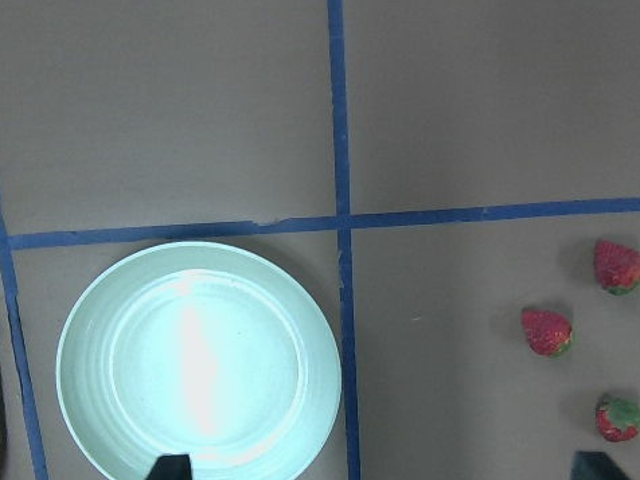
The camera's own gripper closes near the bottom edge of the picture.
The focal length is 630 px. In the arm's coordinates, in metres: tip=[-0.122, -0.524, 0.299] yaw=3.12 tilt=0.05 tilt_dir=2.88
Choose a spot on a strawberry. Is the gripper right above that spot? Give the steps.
Strawberry: at (617, 265)
Spot straight below the gripper: (338, 281)
Offset right in the image ≈ 0.190 m
Offset up in the image ≈ 0.011 m
Image right, in the arm's axes = (cos(yaw), sin(yaw)) = (cos(3.12), sin(3.12)) = (-1.000, 0.022)
Image up, in the arm's axes = (-sin(yaw), cos(yaw)) = (-0.022, -1.000)
Move = offset right × image right + offset up × image up = 0.190 × (-1.000, 0.022) + 0.011 × (-0.022, -1.000) = (-0.190, -0.007) m
New position = tip + move = (-0.122, -0.524) + (-0.190, -0.007) = (-0.312, -0.531) m
Distance to move = √((-0.190)² + (-0.007)²) = 0.190 m
Lined up (within 0.02 m)? 0.190 ≥ 0.02, so no
